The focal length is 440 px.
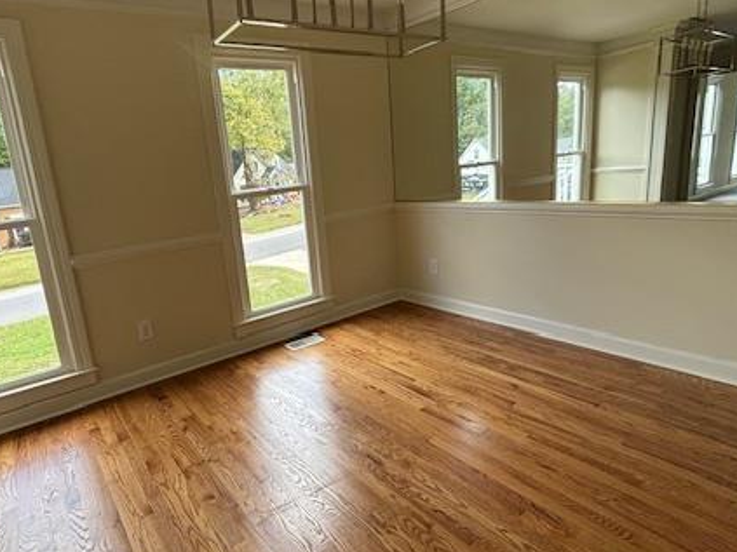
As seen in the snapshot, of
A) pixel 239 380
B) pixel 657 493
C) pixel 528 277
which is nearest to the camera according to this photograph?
pixel 657 493

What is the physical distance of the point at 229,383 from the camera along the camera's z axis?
2761 millimetres

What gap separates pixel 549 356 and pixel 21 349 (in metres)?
3.21

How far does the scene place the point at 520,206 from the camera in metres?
3.28

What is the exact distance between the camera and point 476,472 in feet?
6.41

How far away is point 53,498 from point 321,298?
2.24 metres

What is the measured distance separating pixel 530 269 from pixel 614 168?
812 millimetres

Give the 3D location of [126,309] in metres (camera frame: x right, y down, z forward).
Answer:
(-1.55, 0.21, 2.63)

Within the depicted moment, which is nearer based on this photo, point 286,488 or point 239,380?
point 286,488

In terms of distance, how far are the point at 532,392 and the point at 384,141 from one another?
2326 millimetres

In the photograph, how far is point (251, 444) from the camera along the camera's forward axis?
2150mm

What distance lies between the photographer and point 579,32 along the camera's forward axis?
2962 mm

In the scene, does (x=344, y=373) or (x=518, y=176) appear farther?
(x=518, y=176)

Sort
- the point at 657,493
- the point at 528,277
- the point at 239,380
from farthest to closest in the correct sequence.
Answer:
the point at 528,277 > the point at 239,380 > the point at 657,493

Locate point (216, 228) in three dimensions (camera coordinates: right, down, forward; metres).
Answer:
(-1.07, -0.33, 2.95)

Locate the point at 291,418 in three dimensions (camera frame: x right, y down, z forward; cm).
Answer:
(-43, 77, 236)

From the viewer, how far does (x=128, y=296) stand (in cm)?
263

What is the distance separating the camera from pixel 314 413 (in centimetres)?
241

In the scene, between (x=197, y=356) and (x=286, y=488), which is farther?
(x=197, y=356)

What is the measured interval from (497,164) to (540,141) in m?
0.33

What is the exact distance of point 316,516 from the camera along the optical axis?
5.62ft

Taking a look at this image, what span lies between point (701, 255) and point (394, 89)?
2.42 metres

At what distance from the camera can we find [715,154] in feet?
8.43
